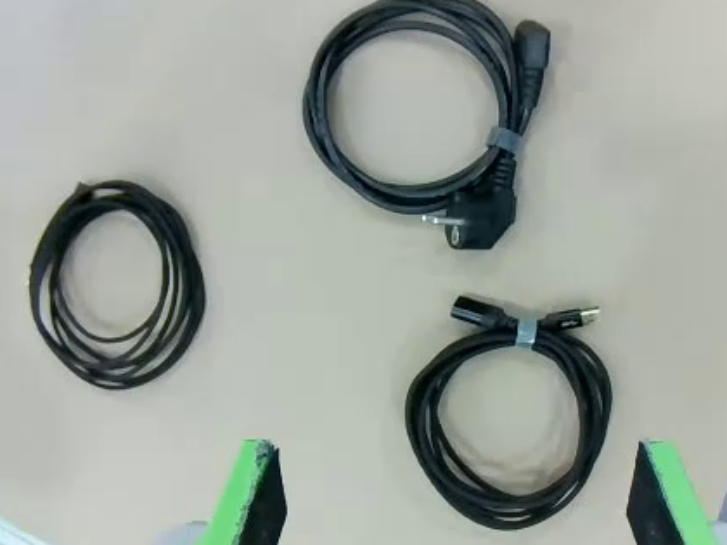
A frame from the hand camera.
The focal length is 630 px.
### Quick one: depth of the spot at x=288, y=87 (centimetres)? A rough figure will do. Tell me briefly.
Measured from the camera, the spot at x=288, y=87 is 43 cm away.

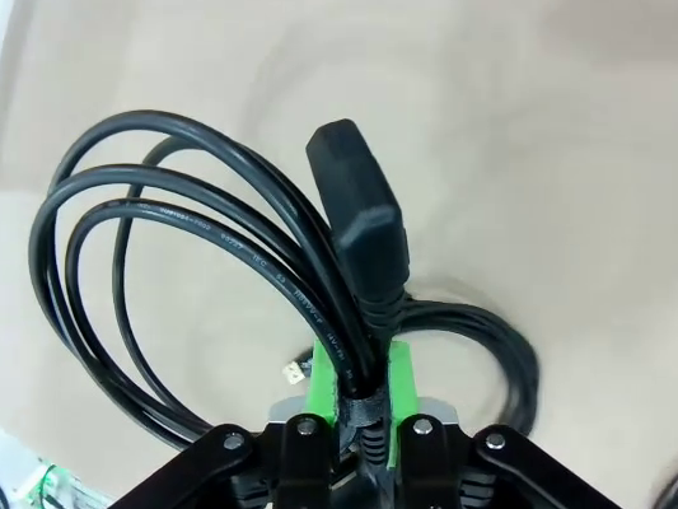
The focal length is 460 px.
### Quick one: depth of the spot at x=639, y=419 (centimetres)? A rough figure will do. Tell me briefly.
Measured from the camera, the spot at x=639, y=419 is 28 cm away.

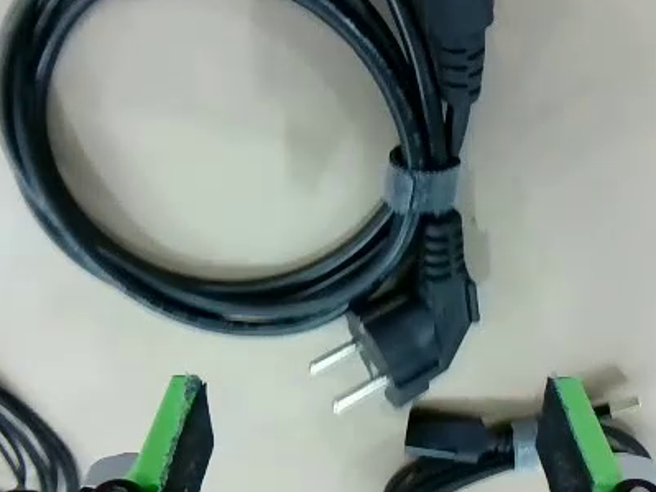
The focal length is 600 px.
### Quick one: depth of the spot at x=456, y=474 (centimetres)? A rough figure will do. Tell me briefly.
Measured from the camera, the spot at x=456, y=474 is 23 cm away.

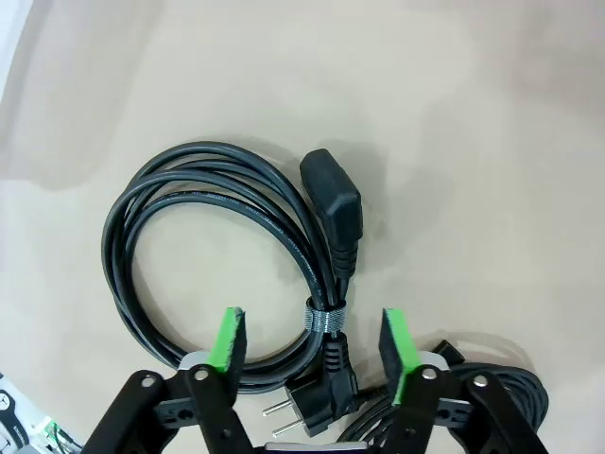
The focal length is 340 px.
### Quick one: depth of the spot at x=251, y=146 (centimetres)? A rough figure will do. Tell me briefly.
Measured from the camera, the spot at x=251, y=146 is 17 cm away.

